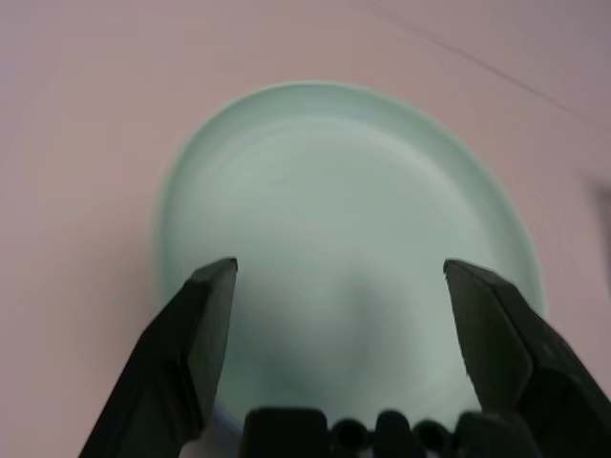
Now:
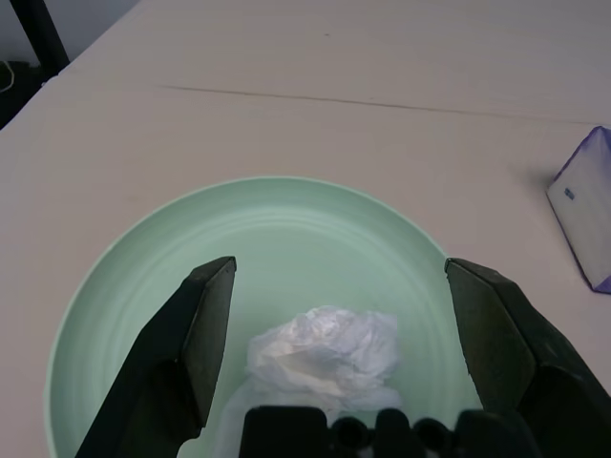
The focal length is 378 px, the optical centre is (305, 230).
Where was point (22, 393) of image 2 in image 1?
[105, 216]
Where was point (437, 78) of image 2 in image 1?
[541, 58]
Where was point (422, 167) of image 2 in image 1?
[505, 143]
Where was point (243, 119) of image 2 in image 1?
[349, 24]
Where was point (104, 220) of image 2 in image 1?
[197, 76]
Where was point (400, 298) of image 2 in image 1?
[466, 255]
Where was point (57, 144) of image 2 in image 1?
out of view
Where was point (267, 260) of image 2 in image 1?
[354, 177]
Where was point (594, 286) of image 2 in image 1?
out of view
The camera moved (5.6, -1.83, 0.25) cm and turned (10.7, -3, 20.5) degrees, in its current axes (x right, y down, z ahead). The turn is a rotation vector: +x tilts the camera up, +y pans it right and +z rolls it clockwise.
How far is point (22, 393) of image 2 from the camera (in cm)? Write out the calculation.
Same point in image 1: (105, 216)
Lens distortion: small
With the camera's turn undone = (105, 216) rotated by (-10.7, 3, -20.5) degrees = (144, 353)
Disparity in x = 144 − 22 = 122 px
Pixels from centre = 144 − 305 = -161 px
Depth = (focal length × move right − pixels from centre × move ahead) ÷ disparity = (378 × 5.6 − (-161) × 0.25) ÷ 122 = (2116.8 − (-40.25)) ÷ 122 = 2157.05 ÷ 122 = 17.7 cm
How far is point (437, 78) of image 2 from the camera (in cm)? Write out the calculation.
Same point in image 1: (541, 58)
Lens distortion: small
With the camera's turn undone = (541, 58) rotated by (-10.7, 3, -20.5) degrees = (488, 63)
Disparity in x = 488 − 437 = 51 px
Pixels from centre = 488 − 305 = 183 px
Depth = (focal length × move right − pixels from centre × move ahead) ÷ disparity = (378 × 5.6 − 183 × 0.25) ÷ 51 = (2116.8 − 45.75) ÷ 51 = 2071.05 ÷ 51 = 40.6 cm
